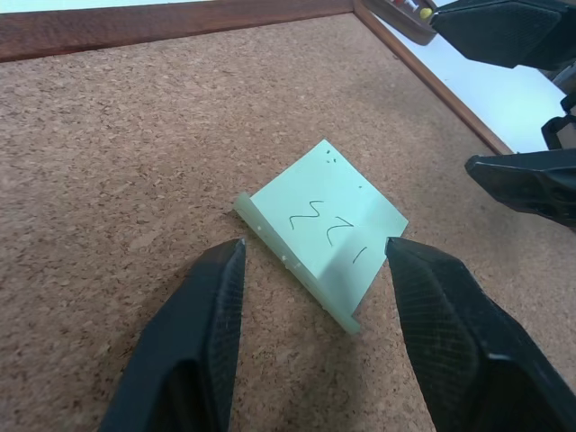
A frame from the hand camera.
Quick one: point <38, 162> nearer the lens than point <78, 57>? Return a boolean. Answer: true
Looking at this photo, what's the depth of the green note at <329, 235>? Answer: The depth is 0.127 m.
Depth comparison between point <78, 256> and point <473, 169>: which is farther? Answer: Probably point <473, 169>.
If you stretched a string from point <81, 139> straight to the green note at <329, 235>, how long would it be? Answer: It comes to 0.084 m.
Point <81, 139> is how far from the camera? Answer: 0.103 m, roughly.
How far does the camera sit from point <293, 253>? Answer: I'd estimate 0.114 m.
